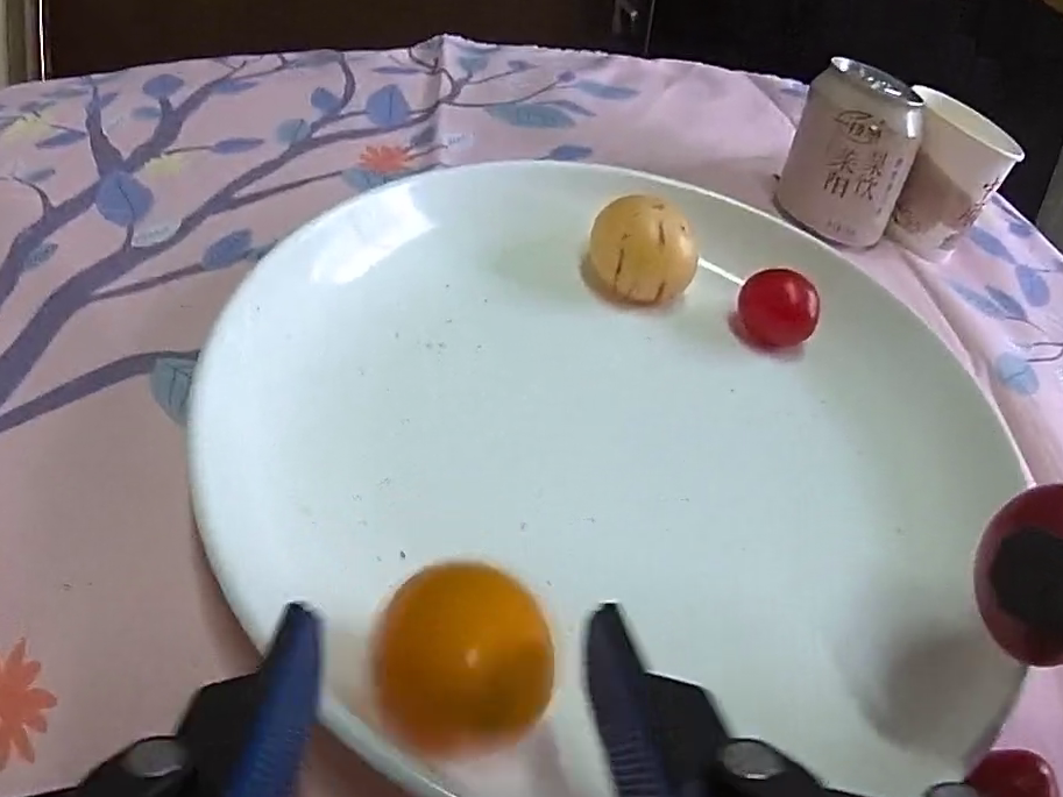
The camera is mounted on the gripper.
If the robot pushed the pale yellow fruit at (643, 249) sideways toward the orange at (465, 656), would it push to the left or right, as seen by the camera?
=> Left.
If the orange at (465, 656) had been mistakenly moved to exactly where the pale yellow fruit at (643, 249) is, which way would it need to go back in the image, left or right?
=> Left.
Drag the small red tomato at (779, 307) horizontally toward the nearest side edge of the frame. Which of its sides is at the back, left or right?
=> Left.
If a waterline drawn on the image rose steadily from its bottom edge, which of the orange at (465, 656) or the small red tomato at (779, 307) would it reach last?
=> The small red tomato.
